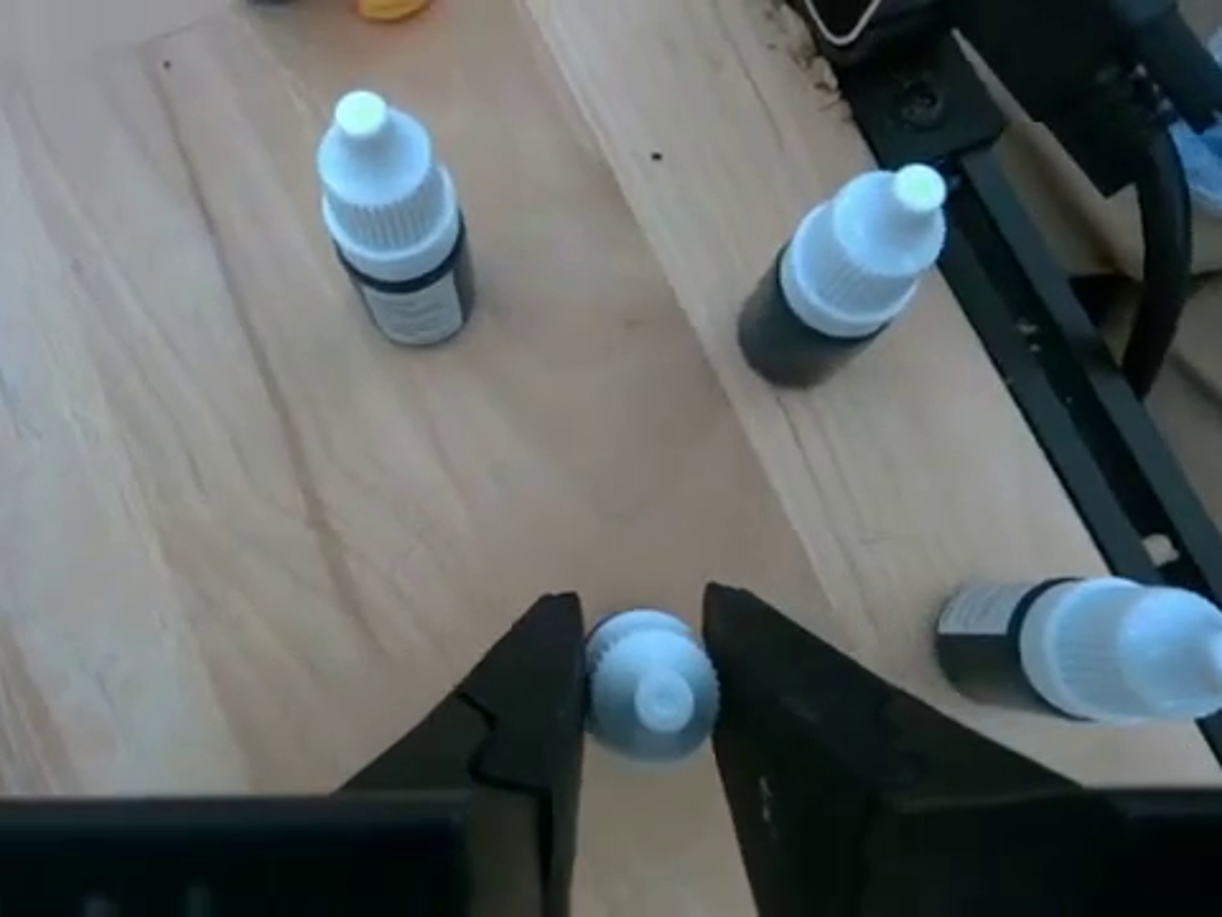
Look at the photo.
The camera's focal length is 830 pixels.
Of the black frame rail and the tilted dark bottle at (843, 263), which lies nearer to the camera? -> the tilted dark bottle
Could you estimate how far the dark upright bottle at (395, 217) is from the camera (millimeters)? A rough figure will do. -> 100 mm
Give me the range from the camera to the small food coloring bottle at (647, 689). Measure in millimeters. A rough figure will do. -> 87 mm
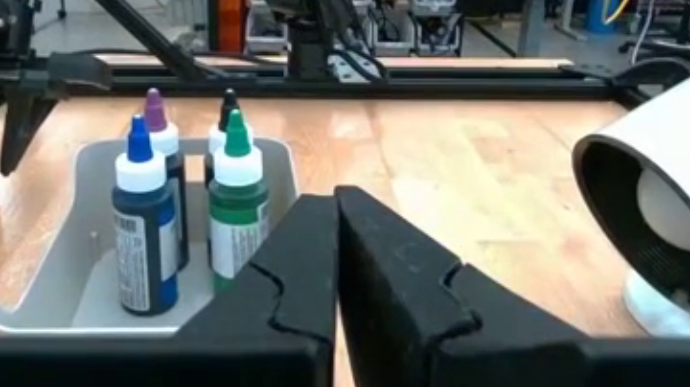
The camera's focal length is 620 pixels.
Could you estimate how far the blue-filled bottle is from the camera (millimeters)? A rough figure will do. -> 342 mm
